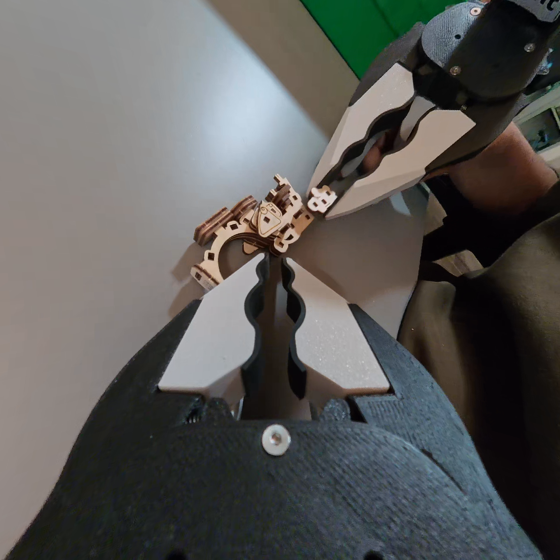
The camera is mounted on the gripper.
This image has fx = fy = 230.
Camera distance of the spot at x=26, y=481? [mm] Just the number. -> 81
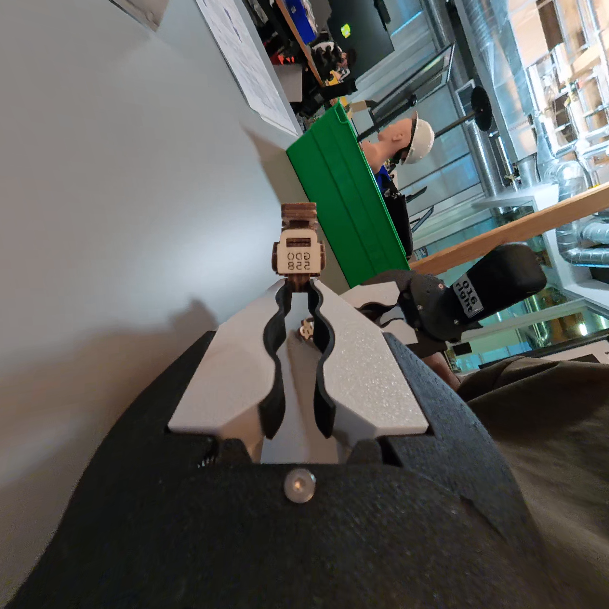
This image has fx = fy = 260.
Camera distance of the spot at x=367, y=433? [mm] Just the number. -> 64
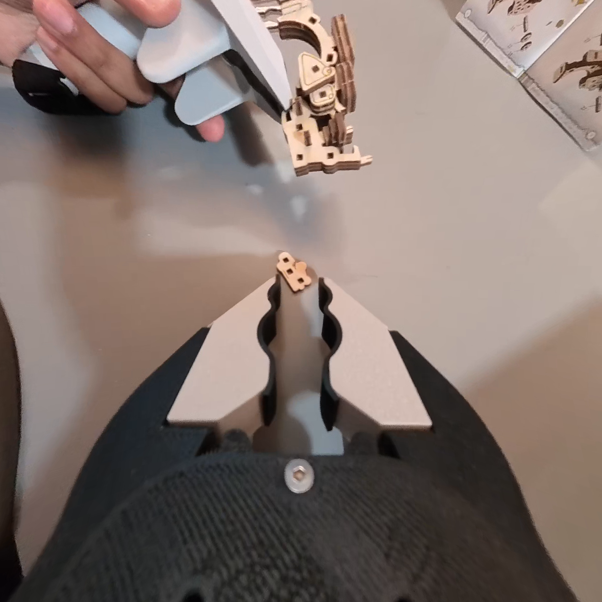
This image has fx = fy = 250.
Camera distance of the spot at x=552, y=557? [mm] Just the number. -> 127
